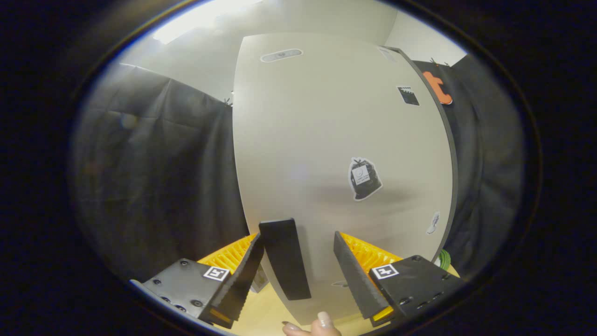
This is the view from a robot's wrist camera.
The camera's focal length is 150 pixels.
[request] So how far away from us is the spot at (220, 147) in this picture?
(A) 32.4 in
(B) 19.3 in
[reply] (A)
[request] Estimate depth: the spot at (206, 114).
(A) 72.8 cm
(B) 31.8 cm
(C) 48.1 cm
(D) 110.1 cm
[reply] (A)
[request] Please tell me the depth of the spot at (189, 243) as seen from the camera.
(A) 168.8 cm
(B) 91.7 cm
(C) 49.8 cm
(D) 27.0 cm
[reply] (C)
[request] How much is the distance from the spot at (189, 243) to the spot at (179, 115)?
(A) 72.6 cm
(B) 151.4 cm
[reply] (A)
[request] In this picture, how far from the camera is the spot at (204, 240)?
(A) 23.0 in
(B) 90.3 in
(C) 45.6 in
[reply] (A)
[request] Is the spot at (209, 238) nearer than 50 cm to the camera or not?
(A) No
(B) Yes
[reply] (A)
